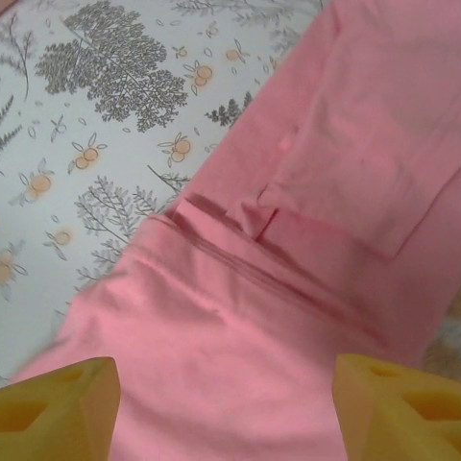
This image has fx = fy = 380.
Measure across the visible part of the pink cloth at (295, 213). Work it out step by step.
Actual size ≈ 16.0 cm
Endpoints: (218, 148), (435, 330)
Size in the image = √((435 − 218)² + (330 − 148)²) = 283 px
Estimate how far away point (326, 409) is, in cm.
17.2
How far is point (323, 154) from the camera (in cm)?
21.1
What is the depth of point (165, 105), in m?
0.254
